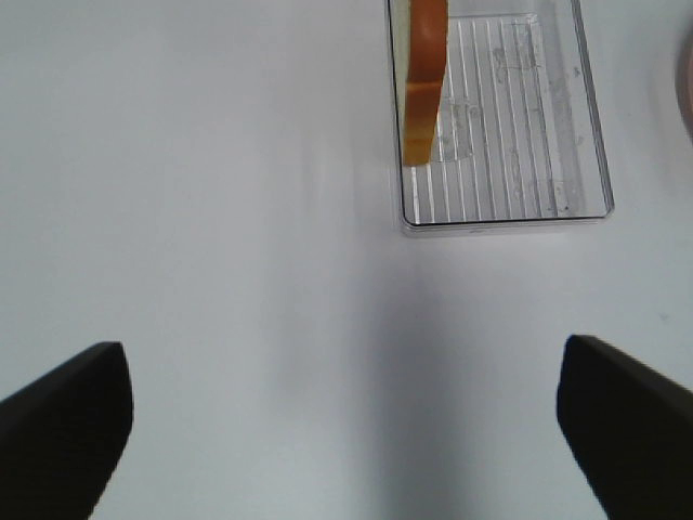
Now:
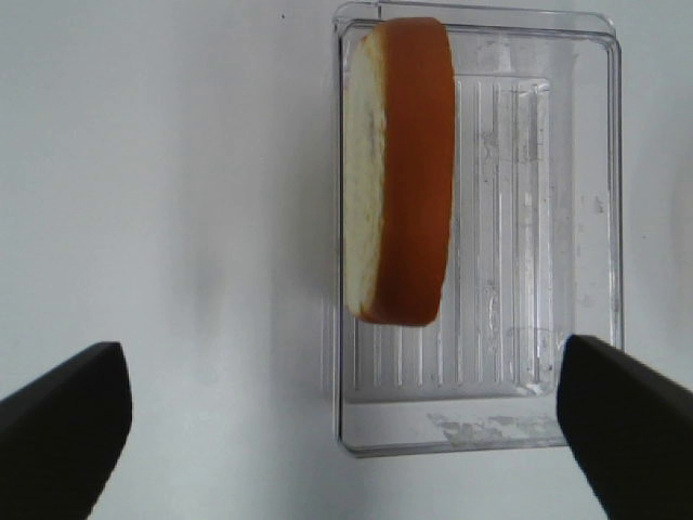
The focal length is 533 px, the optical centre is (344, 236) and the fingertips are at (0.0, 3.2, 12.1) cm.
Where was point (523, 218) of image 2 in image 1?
[531, 105]
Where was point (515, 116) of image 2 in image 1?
[516, 39]
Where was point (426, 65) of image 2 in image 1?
out of view
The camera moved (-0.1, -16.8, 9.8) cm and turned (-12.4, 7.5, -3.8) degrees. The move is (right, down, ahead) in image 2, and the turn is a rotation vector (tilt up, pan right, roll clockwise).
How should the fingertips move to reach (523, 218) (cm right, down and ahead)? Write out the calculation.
Match in image 1: (531, 105)
Lens distortion: small
Without the rotation = (531, 105) rotated by (12.4, -7.5, 3.8) degrees = (479, -7)
Parallax in y = -7 - 218 = -225 px
Pixels from centre = -7 - 236 = -243 px
Depth = (focal length * move down - pixels from centre * move ahead) / parallax = (533 * (-16.8) - (-243) * 9.8) / (-225) = (-8954.4 - (-2381.4)) / (-225) = -6573 / (-225) = 29.2 cm
Right of the camera = (x - centre x) * depth / focal length = (523 - 344) * 29.2 / 533 = 9.8 cm
Down from the camera = (y - centre y) * depth / focal length = (218 - 236) * 29.2 / 533 = -1.0 cm
Offset = (right, down, depth) - fingertips = (9.8, -1.0, 29.2) - (0.0, 3.2, 12.1) = (9.8, -4.2, 17.1) cm
Would closing now pinch that exact spot? no
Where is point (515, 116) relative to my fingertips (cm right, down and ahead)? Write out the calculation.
Match in image 1: (516, 39)
Lens distortion: small
Without the rotation = (516, 39) rotated by (12.4, -7.5, 3.8) degrees = (473, -84)
Parallax in y = -84 - 116 = -200 px
Pixels from centre = -84 - 236 = -320 px
Depth = (focal length * move down - pixels from centre * move ahead) / parallax = (533 * (-16.8) - (-320) * 9.8) / (-200) = (-8954.4 - (-3136)) / (-200) = -5818.4 / (-200) = 29.1 cm
Right of the camera = (x - centre x) * depth / focal length = (515 - 344) * 29.1 / 533 = 9.3 cm
Down from the camera = (y - centre y) * depth / focal length = (116 - 236) * 29.1 / 533 = -6.6 cm
Offset = (right, down, depth) - fingertips = (9.3, -6.6, 29.1) - (0.0, 3.2, 12.1) = (9.3, -9.8, 17.0) cm
Would closing now pinch that exact spot? no
